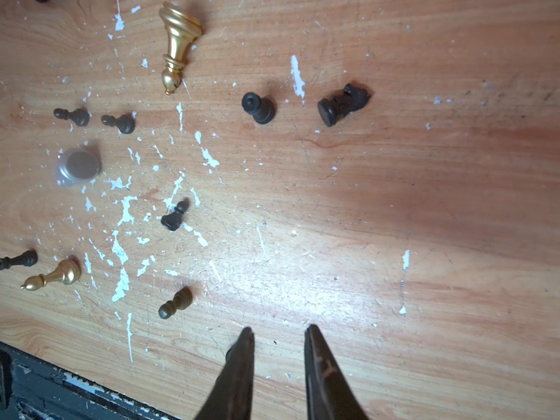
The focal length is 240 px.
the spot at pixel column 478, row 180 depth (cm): 14.3
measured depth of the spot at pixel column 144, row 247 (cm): 22.7
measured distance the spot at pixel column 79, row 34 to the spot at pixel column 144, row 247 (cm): 20.1
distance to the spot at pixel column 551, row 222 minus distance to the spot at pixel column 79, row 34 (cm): -8.9
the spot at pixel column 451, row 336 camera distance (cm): 15.7
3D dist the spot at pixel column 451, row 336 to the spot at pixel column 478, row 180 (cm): 9.6
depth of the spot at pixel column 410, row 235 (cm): 15.7
